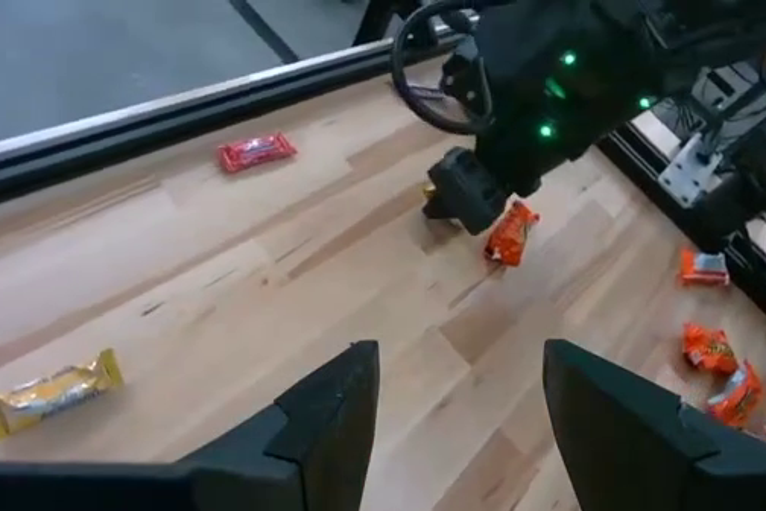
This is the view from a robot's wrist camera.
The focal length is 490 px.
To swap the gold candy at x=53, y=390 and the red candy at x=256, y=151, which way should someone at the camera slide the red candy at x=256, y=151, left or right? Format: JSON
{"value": "left"}
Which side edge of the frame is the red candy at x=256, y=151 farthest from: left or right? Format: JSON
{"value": "right"}
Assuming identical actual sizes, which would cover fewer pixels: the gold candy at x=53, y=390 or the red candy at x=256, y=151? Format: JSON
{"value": "the red candy"}
